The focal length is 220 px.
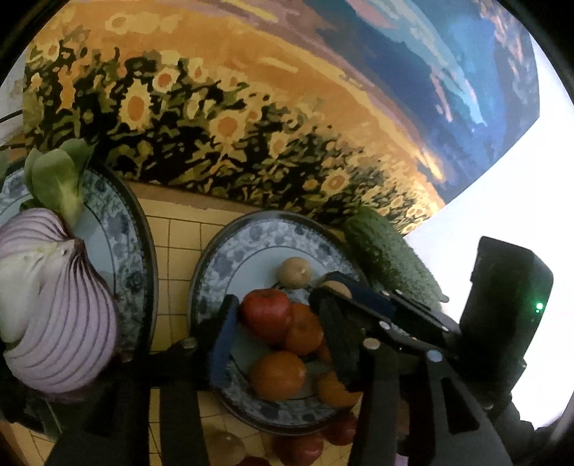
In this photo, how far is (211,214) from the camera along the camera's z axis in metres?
0.164

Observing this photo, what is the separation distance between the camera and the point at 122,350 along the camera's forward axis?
8.2cm

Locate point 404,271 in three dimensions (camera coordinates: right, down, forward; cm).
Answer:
(13.8, 2.9, 20.8)

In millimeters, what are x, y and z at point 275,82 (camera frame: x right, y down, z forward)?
(-1, -95, 104)

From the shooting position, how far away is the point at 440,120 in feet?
0.438

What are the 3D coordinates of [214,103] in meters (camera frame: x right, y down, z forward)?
(-0.037, -0.084, 0.108)

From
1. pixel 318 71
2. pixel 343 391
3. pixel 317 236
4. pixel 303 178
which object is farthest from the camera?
pixel 317 236

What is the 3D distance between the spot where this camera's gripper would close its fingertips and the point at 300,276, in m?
0.033

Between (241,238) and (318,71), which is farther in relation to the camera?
(241,238)

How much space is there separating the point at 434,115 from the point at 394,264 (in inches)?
5.94

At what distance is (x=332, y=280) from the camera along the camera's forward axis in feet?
0.509

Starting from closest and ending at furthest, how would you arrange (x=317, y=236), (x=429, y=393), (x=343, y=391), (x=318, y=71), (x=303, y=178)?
(x=429, y=393)
(x=318, y=71)
(x=343, y=391)
(x=303, y=178)
(x=317, y=236)

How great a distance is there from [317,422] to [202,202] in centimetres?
19.2

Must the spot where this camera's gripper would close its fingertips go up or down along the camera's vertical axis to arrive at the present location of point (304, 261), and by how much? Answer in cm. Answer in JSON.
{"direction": "up", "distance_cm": 2.2}

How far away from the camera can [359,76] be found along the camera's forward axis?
0.103m

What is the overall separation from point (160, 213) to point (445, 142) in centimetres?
26.9

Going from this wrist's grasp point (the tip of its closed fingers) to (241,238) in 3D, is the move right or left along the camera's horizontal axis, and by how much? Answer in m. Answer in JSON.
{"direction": "left", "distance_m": 0.026}

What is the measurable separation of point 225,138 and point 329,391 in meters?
0.186

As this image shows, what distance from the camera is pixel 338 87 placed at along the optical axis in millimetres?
110

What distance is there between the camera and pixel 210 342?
8.1cm

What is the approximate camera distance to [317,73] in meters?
0.101

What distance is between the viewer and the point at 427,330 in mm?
129

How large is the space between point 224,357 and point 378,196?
219mm

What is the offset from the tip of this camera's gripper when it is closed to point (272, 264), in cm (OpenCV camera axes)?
(-0.3, -1.9, 4.1)

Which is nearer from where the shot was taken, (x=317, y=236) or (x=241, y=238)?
(x=241, y=238)

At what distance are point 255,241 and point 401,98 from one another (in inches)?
6.34
